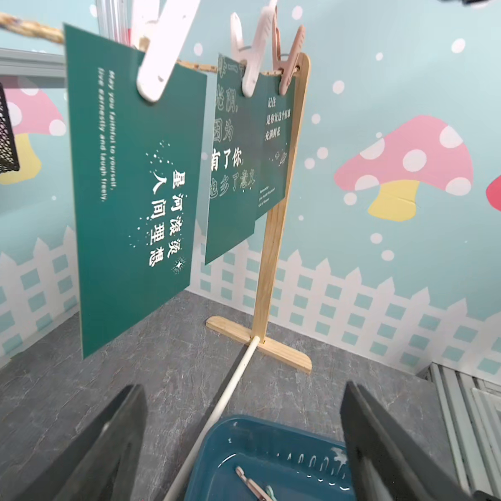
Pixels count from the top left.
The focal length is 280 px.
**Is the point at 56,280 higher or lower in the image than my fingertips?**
higher

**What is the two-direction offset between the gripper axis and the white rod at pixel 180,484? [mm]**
76mm to the left and 318mm down

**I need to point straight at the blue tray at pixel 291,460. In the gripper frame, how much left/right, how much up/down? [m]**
0.068m to the right and 0.328m down

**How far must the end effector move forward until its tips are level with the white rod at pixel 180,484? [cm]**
around 12.0cm

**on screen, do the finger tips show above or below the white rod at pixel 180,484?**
above

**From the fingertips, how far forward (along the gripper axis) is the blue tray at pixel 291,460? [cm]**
around 15.1cm

